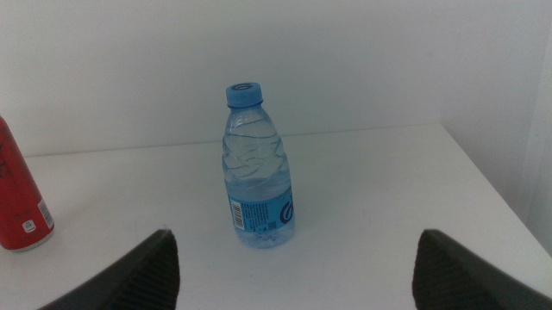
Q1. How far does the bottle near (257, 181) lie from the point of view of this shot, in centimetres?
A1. I'd estimate 35.7 cm.

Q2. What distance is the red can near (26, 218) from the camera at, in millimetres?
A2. I'd say 430 mm.

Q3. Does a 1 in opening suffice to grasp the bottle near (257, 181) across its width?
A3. No

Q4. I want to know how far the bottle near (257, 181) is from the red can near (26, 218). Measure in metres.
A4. They're about 0.270 m apart.

